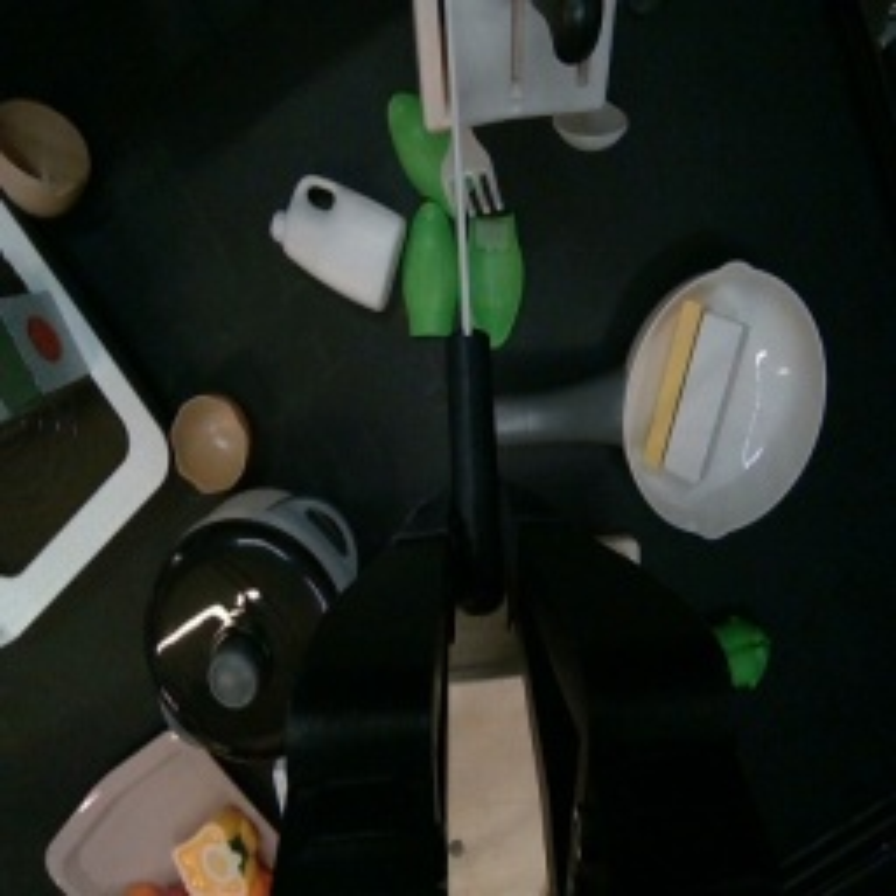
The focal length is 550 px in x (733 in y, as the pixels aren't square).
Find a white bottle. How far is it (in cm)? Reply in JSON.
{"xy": [344, 239], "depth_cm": 28.9}
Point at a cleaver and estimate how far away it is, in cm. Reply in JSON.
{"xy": [477, 463], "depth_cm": 12.4}
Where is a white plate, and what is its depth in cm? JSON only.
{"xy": [729, 386], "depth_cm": 30.7}
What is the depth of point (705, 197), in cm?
31.2
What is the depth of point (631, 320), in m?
0.33
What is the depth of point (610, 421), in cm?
31.0
